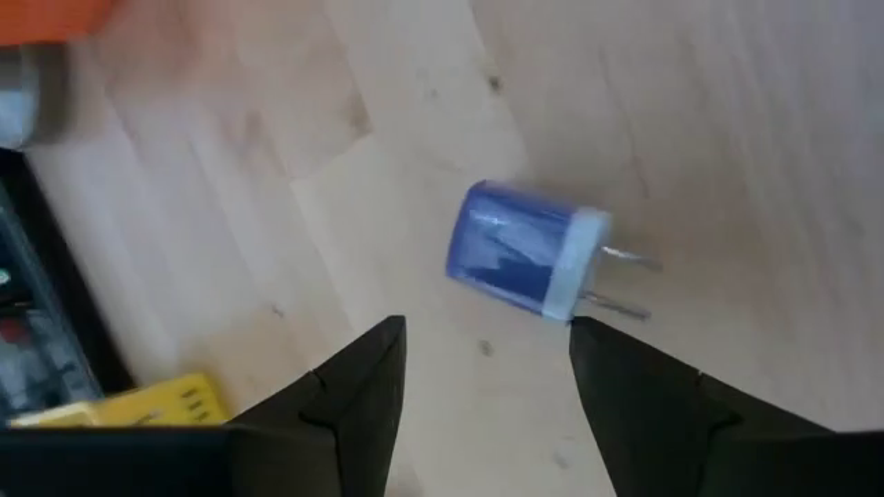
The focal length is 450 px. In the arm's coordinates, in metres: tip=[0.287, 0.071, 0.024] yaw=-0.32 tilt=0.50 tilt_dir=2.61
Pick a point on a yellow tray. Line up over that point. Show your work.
Yellow tray: at (165, 401)
Where the gripper would land: (530, 292)
Error right in the picture: about -0.178 m
Error up in the picture: about -0.080 m
Picture right, in the arm's axes = (cos(yaw), sin(yaw)) = (cos(-0.32), sin(-0.32)) = (0.949, -0.315)
Picture up, in the arm's axes = (-sin(yaw), cos(yaw)) = (0.315, 0.949)
Move = error right * picture right + error up * picture up = -0.178 * (0.949, -0.315) + (-0.080) * (0.315, 0.949) = (-0.194, -0.020) m
Target = tip + move = (0.287, 0.071) + (-0.194, -0.020) = (0.093, 0.051) m
Length of the move = sqrt((-0.194)^2 + (-0.020)^2) = 0.195 m
Lined up already (within 0.02 m)? 0.195 >= 0.02, so no
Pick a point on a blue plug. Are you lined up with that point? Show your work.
Blue plug: at (532, 269)
Where the gripper would land: (530, 292)
Error right in the picture: about 0.010 m
Error up in the picture: about 0.017 m
Picture right, in the arm's axes = (cos(yaw), sin(yaw)) = (cos(-0.32), sin(-0.32)) = (0.949, -0.315)
Picture up, in the arm's axes = (-sin(yaw), cos(yaw)) = (0.315, 0.949)
Move = error right * picture right + error up * picture up = 0.010 * (0.949, -0.315) + 0.017 * (0.315, 0.949) = (0.015, 0.013) m
Target = tip + move = (0.287, 0.071) + (0.015, 0.013) = (0.302, 0.084) m
Length of the move = sqrt(0.015^2 + 0.013^2) = 0.01985 m
Lined up (within 0.02 m)? 0.01985 < 0.02, so yes
